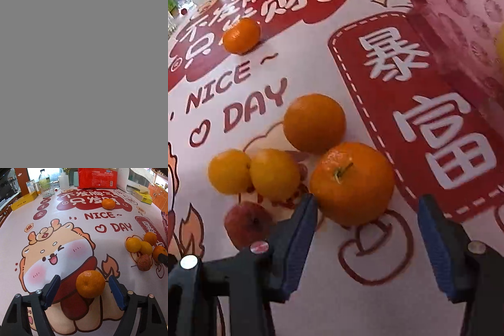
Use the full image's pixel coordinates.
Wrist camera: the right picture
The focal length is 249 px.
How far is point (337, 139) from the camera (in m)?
0.157
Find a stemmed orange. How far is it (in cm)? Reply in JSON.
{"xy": [351, 184], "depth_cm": 11.7}
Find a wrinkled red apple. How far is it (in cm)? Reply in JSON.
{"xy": [246, 222], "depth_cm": 12.6}
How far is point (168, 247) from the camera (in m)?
0.148
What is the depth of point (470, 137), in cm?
15.6
